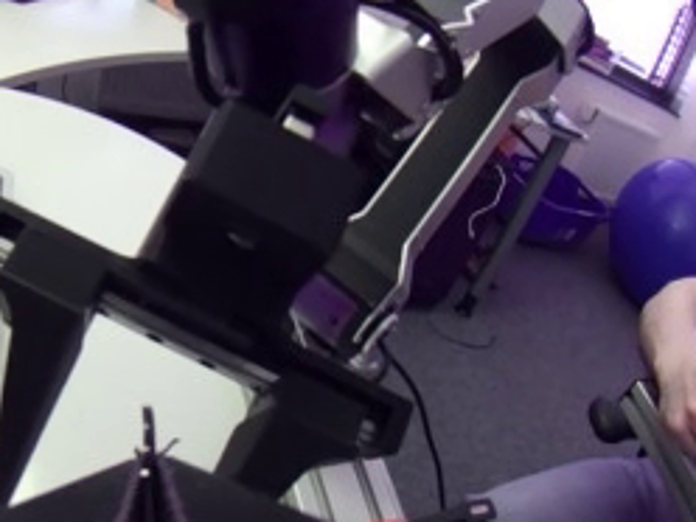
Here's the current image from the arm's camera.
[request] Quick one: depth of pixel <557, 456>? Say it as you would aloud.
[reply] Six feet
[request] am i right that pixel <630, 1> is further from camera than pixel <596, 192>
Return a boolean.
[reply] False
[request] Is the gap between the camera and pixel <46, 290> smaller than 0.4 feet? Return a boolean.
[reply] False
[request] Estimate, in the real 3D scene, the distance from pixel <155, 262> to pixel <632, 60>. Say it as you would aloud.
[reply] Twelve feet
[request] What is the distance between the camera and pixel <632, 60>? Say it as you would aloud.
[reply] Eleven feet
